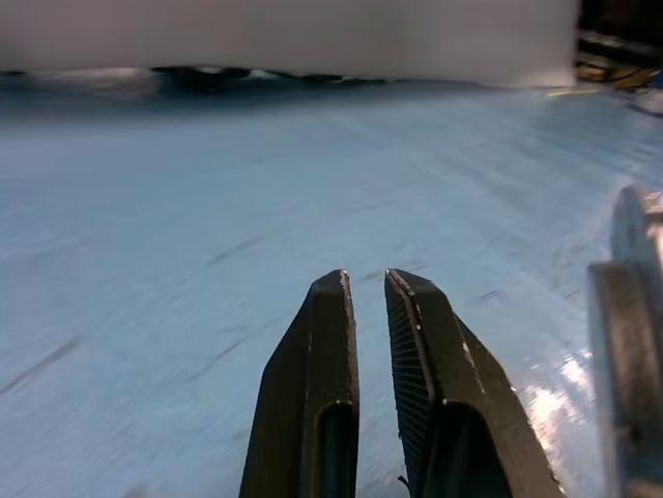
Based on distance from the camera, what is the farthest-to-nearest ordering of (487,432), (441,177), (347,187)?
(441,177), (347,187), (487,432)

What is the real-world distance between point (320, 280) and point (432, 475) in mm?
42

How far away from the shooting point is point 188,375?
0.160 m

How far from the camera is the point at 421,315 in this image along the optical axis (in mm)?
75

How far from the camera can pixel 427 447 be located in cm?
6.4

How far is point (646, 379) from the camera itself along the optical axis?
82mm

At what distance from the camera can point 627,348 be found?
0.083 meters

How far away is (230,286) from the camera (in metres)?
0.204

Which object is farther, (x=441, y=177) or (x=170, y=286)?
(x=441, y=177)

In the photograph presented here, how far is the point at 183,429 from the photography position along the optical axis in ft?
0.466

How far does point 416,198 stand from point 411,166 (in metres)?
0.070

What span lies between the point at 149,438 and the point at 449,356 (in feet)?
0.386

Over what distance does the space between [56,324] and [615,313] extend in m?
0.200

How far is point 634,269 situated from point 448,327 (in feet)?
0.183

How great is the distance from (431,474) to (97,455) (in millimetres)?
117

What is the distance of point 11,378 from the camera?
5.91 inches

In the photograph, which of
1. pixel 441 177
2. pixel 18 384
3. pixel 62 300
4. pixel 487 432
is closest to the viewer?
pixel 487 432

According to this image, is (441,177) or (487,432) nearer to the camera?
(487,432)

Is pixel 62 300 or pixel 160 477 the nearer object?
pixel 160 477

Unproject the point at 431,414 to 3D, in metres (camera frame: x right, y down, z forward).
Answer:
(0.015, 0.024, 0.062)

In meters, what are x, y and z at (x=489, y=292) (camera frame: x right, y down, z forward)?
(0.094, 0.023, 0.246)

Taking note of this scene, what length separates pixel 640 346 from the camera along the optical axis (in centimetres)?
8.4

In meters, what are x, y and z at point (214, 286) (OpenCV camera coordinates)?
(-0.059, 0.017, 0.203)
